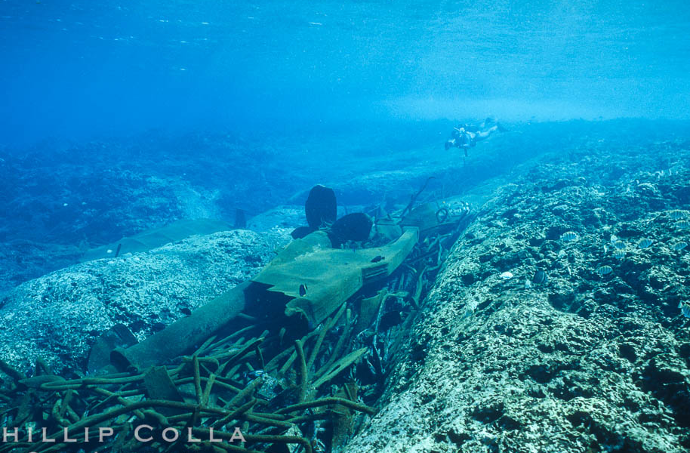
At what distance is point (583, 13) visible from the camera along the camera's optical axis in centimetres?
2697

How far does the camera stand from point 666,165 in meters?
10.6

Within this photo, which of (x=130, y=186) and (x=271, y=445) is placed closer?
(x=271, y=445)

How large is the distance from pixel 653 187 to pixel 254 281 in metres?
7.47

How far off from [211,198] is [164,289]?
14.3 m

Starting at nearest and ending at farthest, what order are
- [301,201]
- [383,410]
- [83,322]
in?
[383,410] → [83,322] → [301,201]

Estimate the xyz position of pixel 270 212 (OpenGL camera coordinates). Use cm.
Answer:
(-366, 62, -1502)

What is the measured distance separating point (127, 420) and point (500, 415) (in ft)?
11.4

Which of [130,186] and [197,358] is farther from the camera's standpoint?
[130,186]

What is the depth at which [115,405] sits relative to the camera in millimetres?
3422

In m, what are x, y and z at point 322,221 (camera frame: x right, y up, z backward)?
(-0.54, 0.09, -7.39)

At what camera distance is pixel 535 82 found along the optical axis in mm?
70485

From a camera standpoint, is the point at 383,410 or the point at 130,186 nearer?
the point at 383,410

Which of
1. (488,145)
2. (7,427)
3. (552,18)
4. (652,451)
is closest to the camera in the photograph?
(652,451)

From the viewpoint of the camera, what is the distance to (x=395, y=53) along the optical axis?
51.9m

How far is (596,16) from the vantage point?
27.4 m

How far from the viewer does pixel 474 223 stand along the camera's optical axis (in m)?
6.54

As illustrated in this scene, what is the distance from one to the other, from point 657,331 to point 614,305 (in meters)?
0.52

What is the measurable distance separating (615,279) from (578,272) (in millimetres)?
375

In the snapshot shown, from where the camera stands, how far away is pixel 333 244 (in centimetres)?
656

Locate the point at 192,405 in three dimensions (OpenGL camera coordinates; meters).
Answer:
(-1.40, -1.64, -2.70)

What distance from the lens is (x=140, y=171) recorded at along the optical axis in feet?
65.4

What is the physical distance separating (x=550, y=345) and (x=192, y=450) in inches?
118
